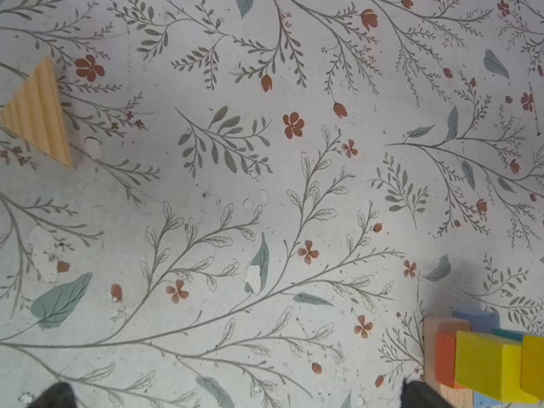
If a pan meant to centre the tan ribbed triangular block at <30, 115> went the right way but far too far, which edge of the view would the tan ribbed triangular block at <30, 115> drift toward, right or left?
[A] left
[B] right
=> B
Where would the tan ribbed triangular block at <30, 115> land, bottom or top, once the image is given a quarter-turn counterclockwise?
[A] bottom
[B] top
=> A
